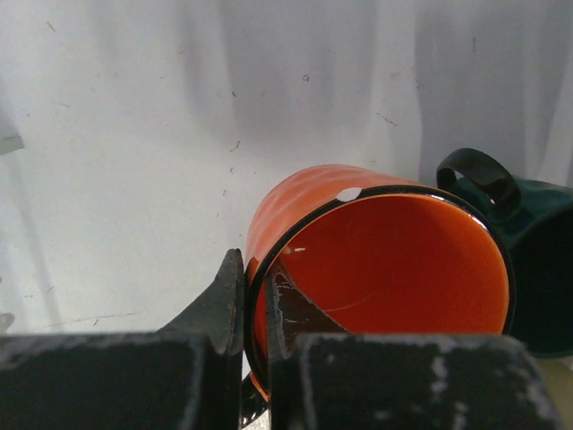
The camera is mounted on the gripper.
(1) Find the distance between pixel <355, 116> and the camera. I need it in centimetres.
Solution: 23.9 centimeters
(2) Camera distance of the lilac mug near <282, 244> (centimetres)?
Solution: not found
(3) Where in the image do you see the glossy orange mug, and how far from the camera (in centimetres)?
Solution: <385, 260>, 18.0 centimeters
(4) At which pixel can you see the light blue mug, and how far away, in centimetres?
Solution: light blue mug not found
